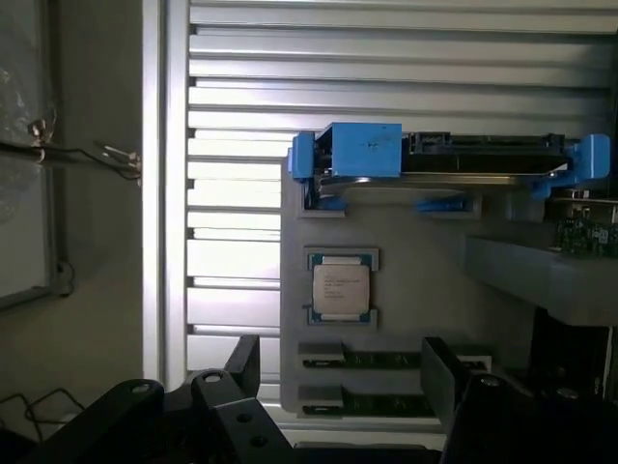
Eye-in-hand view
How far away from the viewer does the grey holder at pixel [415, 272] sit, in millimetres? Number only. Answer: 299
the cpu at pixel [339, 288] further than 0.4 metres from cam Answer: No
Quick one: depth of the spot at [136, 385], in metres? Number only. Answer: 0.099
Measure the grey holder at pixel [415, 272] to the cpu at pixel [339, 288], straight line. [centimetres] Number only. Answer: 6.3
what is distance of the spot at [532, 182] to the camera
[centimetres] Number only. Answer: 16.2
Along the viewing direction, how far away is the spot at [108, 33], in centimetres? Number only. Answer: 108.4
